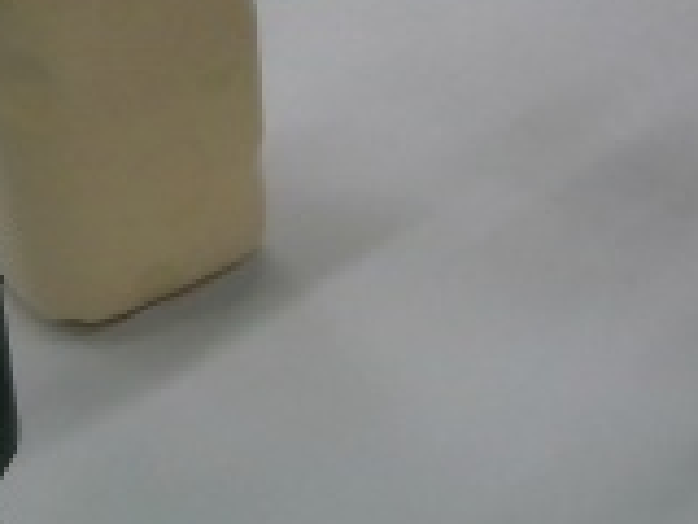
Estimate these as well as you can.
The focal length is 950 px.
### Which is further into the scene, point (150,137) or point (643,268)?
Point (643,268).

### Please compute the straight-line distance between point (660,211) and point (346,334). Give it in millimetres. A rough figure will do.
131mm.

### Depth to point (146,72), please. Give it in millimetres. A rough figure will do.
246mm.

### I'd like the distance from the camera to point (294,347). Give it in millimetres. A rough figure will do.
282mm.

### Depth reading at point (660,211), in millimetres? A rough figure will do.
341mm.

